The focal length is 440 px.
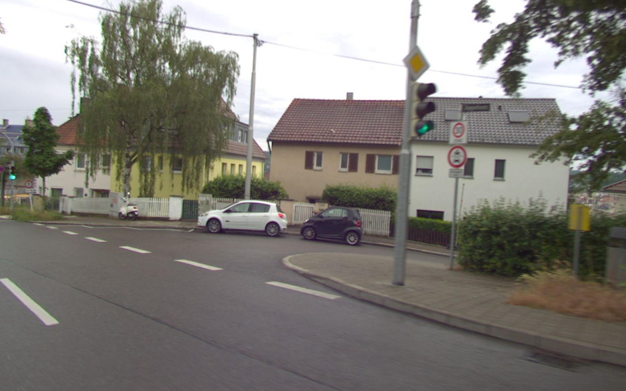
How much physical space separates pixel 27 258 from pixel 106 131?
583 inches

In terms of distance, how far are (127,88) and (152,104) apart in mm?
1945

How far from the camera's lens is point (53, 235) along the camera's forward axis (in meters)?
13.7

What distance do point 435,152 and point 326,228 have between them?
354 inches

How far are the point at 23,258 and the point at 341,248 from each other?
32.3ft

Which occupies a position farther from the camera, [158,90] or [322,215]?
[158,90]

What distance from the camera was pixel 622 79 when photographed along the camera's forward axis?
11.7 metres

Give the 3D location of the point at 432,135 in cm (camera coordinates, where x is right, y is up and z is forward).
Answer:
(645, 319, 2429)

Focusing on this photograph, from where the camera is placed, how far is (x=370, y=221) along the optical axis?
2221cm

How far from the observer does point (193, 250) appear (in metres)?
11.2

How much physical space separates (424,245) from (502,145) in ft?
25.2

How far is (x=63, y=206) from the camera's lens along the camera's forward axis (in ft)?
100

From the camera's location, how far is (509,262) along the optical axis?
10.7m

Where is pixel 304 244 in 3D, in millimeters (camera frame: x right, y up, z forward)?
(-309, -1671, 15491)

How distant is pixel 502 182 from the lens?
77.6ft

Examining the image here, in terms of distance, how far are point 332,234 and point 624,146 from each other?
35.3 ft

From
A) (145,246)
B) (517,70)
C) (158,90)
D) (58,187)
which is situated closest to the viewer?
(517,70)

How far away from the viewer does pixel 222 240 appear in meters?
14.9

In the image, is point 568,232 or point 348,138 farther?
point 348,138

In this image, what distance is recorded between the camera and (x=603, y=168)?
1302cm

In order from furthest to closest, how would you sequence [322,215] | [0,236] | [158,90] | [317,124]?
[317,124]
[158,90]
[322,215]
[0,236]

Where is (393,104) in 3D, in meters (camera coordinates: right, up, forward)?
(5.12, 5.69, 28.64)

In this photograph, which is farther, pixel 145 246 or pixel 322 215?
pixel 322 215
